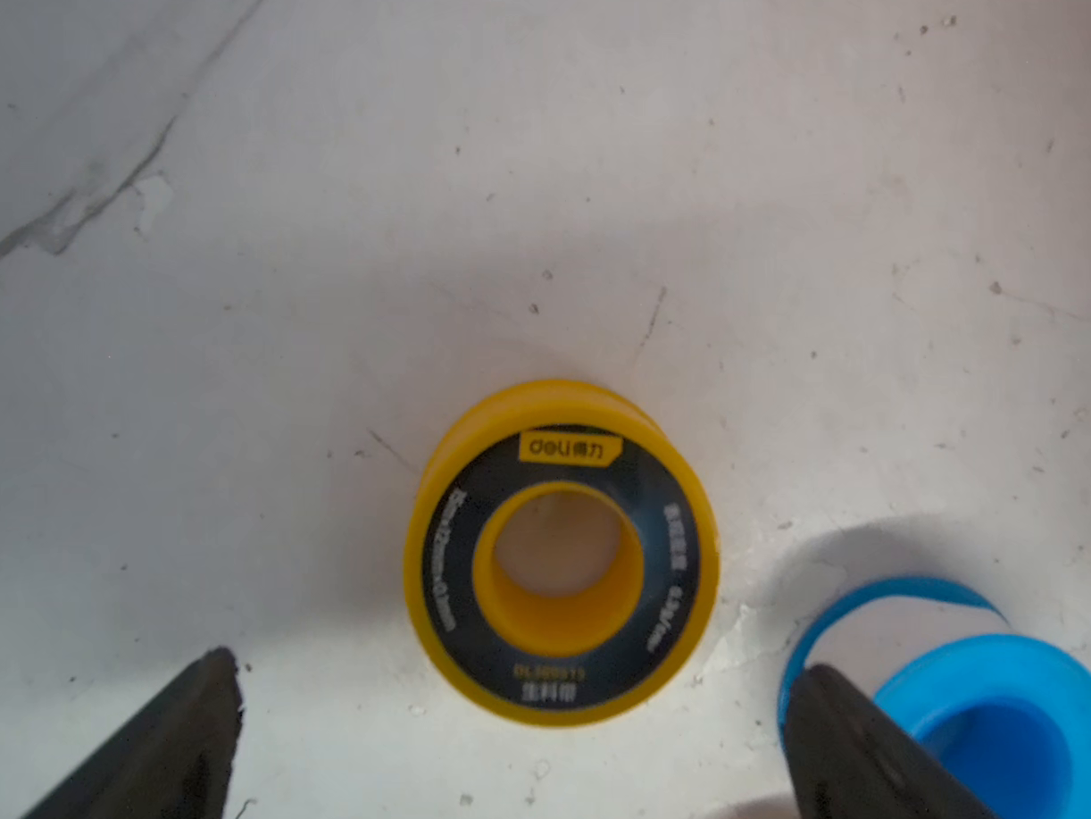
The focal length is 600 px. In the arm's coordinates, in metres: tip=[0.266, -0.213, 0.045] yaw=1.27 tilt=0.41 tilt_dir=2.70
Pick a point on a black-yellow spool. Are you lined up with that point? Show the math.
Black-yellow spool: at (560, 555)
Spot straight below the gripper: (532, 664)
Offset right in the image ≈ 0.007 m
Offset up in the image ≈ 0.012 m
Image right, in the arm's axes = (cos(yaw), sin(yaw)) = (cos(1.27), sin(1.27)) = (0.296, 0.955)
Image up, in the arm's axes = (-sin(yaw), cos(yaw)) = (-0.955, 0.296)
Move = offset right × image right + offset up × image up = 0.007 × (0.296, 0.955) + 0.012 × (-0.955, 0.296) = (-0.009, 0.010) m
Goal = tip + move = (0.266, -0.213) + (-0.009, 0.010) = (0.257, -0.203) m
Distance to move = √((-0.009)² + 0.010²) = 0.013 m
Lined up (within 0.02 m)? 0.013 < 0.02, so yes
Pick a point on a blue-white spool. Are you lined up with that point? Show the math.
Blue-white spool: at (1009, 731)
Spot straight below the gripper: (532, 664)
Offset right in the image ≈ 0.094 m
Offset up in the image ≈ -0.020 m
Image right, in the arm's axes = (cos(yaw), sin(yaw)) = (cos(1.27), sin(1.27)) = (0.296, 0.955)
Image up, in the arm's axes = (-sin(yaw), cos(yaw)) = (-0.955, 0.296)
Move = offset right × image right + offset up × image up = 0.094 × (0.296, 0.955) + (-0.020) × (-0.955, 0.296) = (0.047, 0.084) m
Goal = tip + move = (0.266, -0.213) + (0.047, 0.084) = (0.313, -0.129) m
Distance to move = √(0.047² + 0.084²) = 0.096 m
Lined up (within 0.02 m)? 0.096 ≥ 0.02, so no
